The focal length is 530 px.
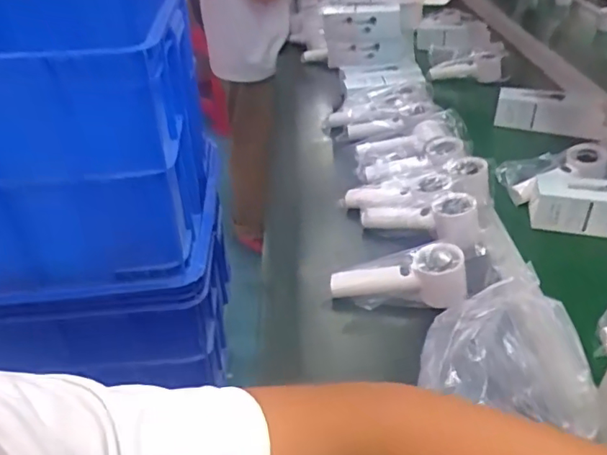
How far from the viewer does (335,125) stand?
111.5cm

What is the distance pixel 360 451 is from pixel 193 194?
2.172ft

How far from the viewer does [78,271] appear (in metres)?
0.751

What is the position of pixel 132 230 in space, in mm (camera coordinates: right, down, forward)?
(-233, 3, 734)

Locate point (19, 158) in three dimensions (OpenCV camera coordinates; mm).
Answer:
(-343, -83, 657)

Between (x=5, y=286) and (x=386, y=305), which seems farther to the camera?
(x=5, y=286)

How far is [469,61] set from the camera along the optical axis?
4.261 ft

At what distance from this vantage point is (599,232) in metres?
0.759

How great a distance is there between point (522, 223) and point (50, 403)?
72.2cm

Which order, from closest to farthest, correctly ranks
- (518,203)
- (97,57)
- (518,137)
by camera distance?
(97,57) → (518,203) → (518,137)

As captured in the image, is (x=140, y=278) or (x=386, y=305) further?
(x=140, y=278)

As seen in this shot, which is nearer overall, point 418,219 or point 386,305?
point 386,305

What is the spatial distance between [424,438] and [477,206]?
45.6 cm

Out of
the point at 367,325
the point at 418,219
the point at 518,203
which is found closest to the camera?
the point at 367,325

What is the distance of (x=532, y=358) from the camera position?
1.504 feet

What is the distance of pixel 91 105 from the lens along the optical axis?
611 millimetres

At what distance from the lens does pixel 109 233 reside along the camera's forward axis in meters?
0.729

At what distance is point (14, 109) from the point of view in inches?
24.40

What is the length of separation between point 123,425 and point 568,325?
1.215ft

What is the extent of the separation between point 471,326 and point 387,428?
0.202m

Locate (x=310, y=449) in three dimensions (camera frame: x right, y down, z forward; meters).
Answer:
(0.004, 0.123, 0.297)

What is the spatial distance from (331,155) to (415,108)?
21.9cm

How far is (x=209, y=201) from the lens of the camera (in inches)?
37.71
